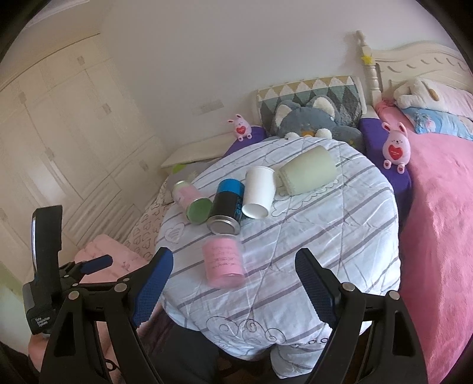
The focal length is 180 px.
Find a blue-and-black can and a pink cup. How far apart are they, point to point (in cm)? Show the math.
Blue-and-black can: pixel (224, 219), depth ≈ 32.4 cm
Pink cup: pixel (222, 250), depth ≈ 26.7 cm
Gap across the image ≈ 4.1 cm
Depth gap = 32.4 - 26.7 = 5.7 cm
Total distance = √(gap across the image² + depth gap²) = √(4.1² + 5.7²) = 7.0 cm
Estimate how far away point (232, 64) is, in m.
1.101
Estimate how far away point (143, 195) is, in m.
1.973
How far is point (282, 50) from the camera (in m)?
0.873
